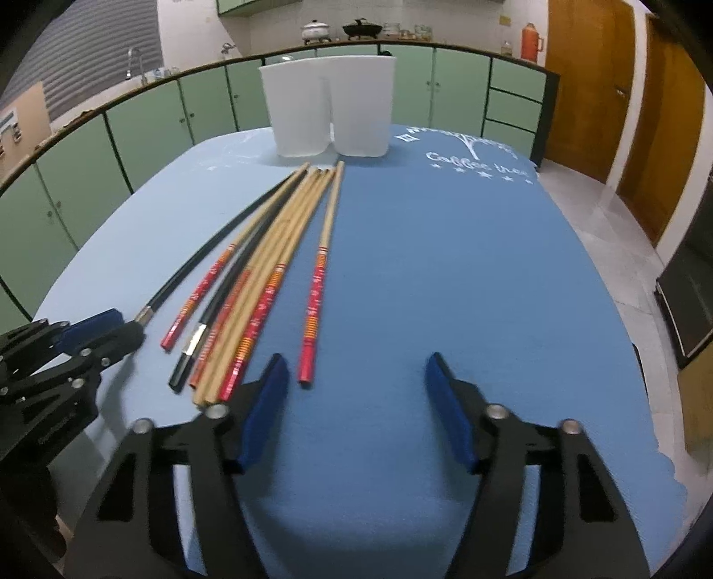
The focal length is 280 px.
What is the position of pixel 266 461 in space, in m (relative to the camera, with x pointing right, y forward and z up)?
(-0.038, 0.093, -0.071)

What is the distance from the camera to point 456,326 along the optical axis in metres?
0.136

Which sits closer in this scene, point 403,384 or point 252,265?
point 403,384

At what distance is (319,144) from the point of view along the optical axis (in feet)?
0.950

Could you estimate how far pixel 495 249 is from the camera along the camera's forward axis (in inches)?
6.94

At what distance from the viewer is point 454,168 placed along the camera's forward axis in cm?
26.7

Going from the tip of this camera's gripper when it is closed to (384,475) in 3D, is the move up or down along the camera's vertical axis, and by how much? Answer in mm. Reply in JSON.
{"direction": "down", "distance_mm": 36}

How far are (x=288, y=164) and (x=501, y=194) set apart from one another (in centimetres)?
23.2

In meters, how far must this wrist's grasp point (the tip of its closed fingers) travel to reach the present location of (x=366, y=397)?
0.019

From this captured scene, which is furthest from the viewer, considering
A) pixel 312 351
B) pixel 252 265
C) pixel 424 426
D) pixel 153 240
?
pixel 153 240

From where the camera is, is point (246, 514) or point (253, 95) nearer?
point (246, 514)

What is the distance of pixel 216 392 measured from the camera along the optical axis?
108mm

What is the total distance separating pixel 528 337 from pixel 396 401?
0.270 ft

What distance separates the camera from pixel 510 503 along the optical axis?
0.123 feet

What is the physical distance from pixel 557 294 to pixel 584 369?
5.7 cm

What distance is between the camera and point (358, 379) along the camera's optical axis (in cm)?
11.9

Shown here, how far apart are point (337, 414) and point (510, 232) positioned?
183 mm

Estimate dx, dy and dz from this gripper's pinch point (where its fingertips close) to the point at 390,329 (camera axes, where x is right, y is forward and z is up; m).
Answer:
(0.016, 0.008, 0.017)

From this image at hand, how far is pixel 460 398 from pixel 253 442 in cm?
6.6

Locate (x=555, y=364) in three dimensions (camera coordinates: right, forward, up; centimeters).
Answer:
(10.7, 11.6, -4.0)

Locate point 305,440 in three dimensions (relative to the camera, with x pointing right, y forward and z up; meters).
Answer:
(-0.022, 0.100, -0.062)

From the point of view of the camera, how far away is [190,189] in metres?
0.264

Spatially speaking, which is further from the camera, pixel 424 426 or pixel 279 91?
pixel 279 91

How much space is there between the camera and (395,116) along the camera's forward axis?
1.617 meters

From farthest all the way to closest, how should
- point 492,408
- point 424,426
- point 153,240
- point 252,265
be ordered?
point 153,240, point 252,265, point 424,426, point 492,408

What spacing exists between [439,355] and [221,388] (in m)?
0.101

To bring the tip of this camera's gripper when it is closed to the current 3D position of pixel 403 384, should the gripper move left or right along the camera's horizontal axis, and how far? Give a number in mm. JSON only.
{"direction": "right", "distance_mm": 19}
